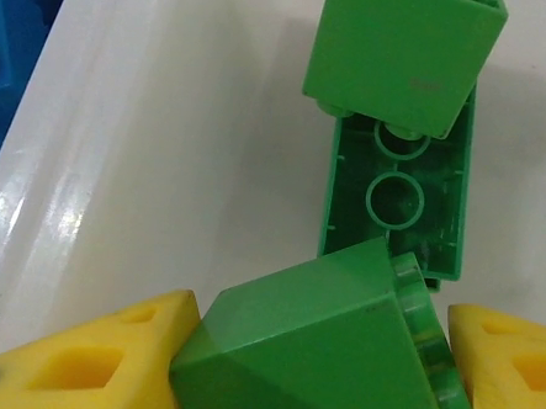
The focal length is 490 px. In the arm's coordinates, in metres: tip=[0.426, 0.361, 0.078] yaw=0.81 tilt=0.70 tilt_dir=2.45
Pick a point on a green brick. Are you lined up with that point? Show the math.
Green brick: pixel (297, 345)
Going straight down, the gripper lands at: (324, 326)
Gap right in the image ~ -0.002 m
Gap up in the image ~ -0.001 m
Image right, in the arm's axes = (cos(yaw), sin(yaw)) = (cos(0.81), sin(0.81)) = (0.689, 0.724)
Image up, in the arm's axes = (-sin(yaw), cos(yaw)) = (-0.724, 0.689)
Move = gap right * image right + gap up * image up = -0.002 * (0.689, 0.724) + (-0.001) * (-0.724, 0.689) = (-0.001, -0.002) m
Target = tip + move = (0.426, 0.361) + (-0.001, -0.002) = (0.425, 0.359) m
Distance to move = sqrt((-0.001)**2 + (-0.002)**2) = 0.002 m
Lined up (within 0.02 m)? 0.002 < 0.02, so yes
